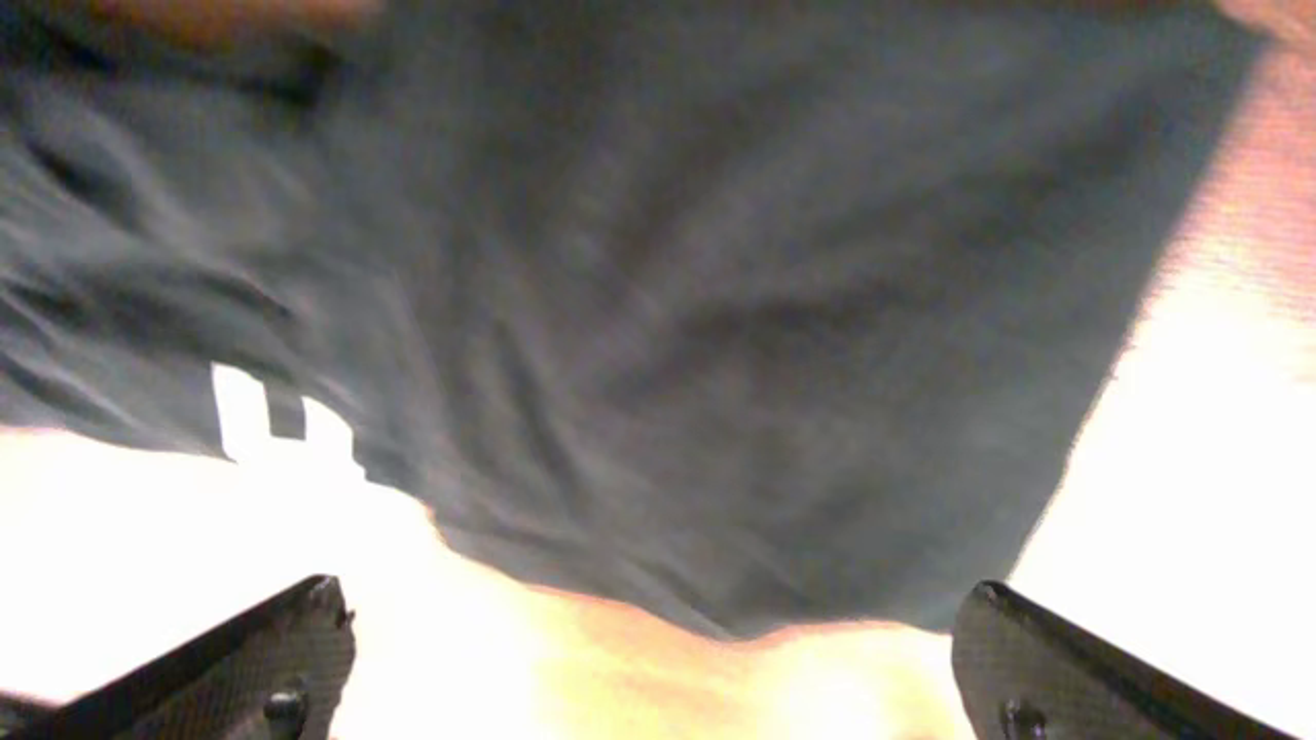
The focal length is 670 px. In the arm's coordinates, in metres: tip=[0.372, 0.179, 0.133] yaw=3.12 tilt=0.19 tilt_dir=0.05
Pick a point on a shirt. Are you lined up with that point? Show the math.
Shirt: pixel (718, 309)
Where the gripper would land: (736, 292)
Gap right in the picture ≈ -0.006 m
Gap up in the picture ≈ -0.006 m
Picture right, in the arm's axes = (cos(yaw), sin(yaw)) = (cos(3.12), sin(3.12)) = (-1.000, 0.022)
Picture up, in the arm's axes = (-sin(yaw), cos(yaw)) = (-0.022, -1.000)
Move = gap right * picture right + gap up * picture up = -0.006 * (-1.000, 0.022) + (-0.006) * (-0.022, -1.000) = (0.006, 0.006) m
Target = tip + move = (0.372, 0.179) + (0.006, 0.006) = (0.378, 0.185) m
Distance to move = sqrt(0.006^2 + 0.006^2) = 0.008 m
Lined up (within 0.02 m)? 0.008 < 0.02, so yes
